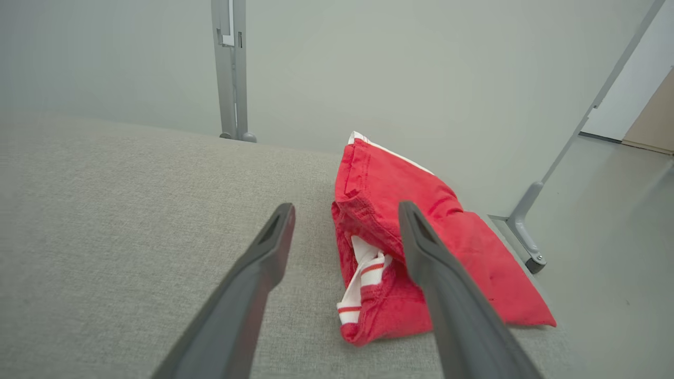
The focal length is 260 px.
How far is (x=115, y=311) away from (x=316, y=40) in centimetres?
65.2

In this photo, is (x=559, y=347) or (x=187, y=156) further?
(x=187, y=156)

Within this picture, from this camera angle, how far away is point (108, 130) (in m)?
0.389

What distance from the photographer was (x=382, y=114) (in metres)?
0.730

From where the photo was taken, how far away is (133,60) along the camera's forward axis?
0.644 m

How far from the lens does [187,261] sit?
22.3 centimetres

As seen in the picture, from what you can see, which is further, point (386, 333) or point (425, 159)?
point (425, 159)

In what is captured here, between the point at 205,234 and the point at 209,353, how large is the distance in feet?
0.721

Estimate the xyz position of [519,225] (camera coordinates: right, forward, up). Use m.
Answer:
(0.647, 0.910, -0.123)

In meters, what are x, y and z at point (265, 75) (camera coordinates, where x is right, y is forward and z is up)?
(-0.189, 0.679, 0.304)

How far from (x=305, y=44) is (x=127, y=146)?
46.4cm

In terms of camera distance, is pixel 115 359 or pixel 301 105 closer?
pixel 115 359

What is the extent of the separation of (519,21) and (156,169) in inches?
31.94

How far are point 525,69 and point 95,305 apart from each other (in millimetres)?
906

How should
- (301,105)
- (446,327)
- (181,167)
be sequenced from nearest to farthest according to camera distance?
(446,327), (181,167), (301,105)

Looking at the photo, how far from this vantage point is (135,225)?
9.55 inches

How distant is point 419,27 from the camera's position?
614mm

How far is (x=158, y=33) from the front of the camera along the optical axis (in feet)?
2.019

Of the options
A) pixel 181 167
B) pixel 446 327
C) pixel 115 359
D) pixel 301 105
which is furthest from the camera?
pixel 301 105

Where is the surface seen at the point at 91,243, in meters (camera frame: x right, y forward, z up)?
(-0.214, 0.218, -0.046)

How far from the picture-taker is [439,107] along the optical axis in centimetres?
71.4

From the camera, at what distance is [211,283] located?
21.1 centimetres

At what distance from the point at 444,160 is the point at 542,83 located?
31.6 cm
